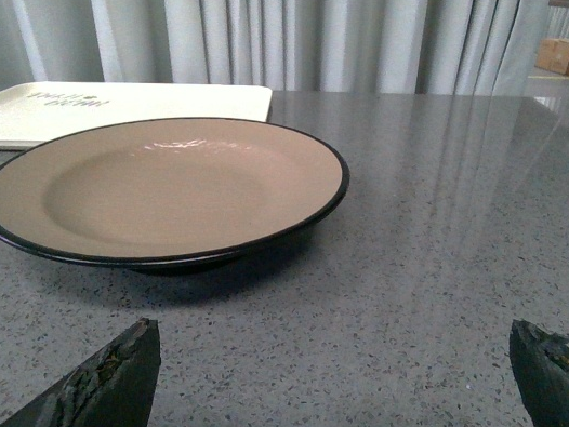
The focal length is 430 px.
### From where this photo was taken, how far away is the plate at (161,192) (millimetres)? No need to be exact.
It's roughly 317 mm from the lens.

### Horizontal alignment with the plate at (161,192) requires moving which way, left or right?
My answer: left.

